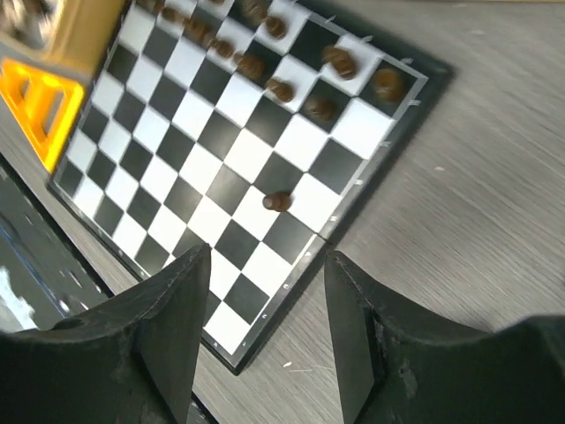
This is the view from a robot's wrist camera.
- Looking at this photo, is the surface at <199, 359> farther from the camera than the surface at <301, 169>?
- yes
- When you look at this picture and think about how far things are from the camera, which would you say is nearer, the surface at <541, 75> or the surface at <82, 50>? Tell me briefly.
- Closer: the surface at <541, 75>
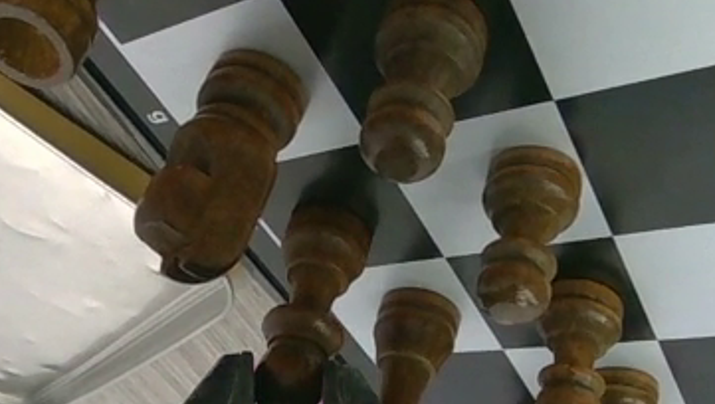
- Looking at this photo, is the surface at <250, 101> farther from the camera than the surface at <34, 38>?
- yes
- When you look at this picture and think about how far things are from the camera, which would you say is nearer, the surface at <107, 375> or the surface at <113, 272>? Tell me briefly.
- Closer: the surface at <113, 272>
